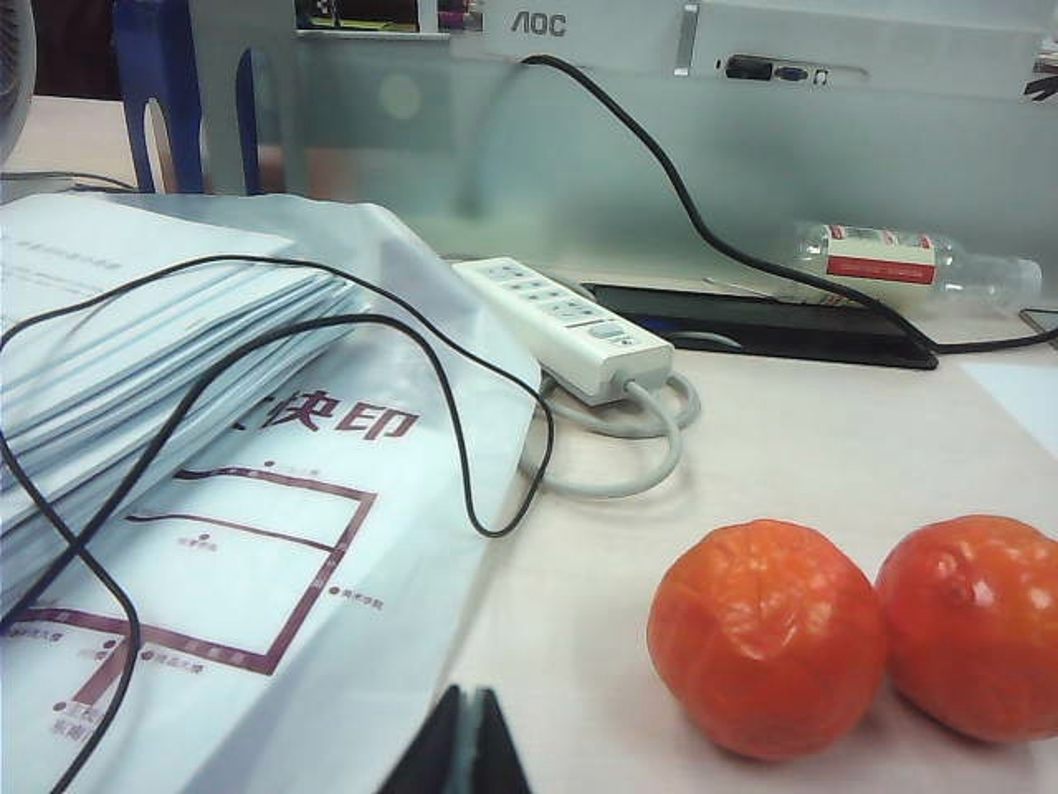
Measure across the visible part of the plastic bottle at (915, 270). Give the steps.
True size ≈ 5.7 cm
Edges: (912, 306), (919, 233)
Size in pixels = sqrt((919 - 912)^2 + (306 - 233)^2) = 73 px
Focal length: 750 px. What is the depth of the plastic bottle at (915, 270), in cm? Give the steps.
Depth = focal length * true size / size in pixels = 750 * 5.7 / 73 = 58.6 cm
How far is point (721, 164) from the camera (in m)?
0.624
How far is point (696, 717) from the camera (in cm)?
24.6
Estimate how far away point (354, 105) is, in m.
0.618
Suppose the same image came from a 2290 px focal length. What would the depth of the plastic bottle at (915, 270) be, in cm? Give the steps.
Depth = focal length * true size / size in pixels = 2290 * 5.7 / 73 = 178.8 cm
